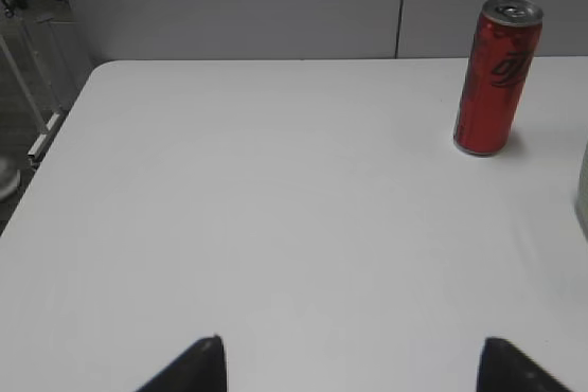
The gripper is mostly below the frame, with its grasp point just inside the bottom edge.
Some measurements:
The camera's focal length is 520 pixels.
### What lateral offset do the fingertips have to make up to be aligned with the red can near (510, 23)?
147 millimetres right

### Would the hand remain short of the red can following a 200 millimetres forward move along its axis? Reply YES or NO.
YES

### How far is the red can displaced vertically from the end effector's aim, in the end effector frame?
82 millimetres up

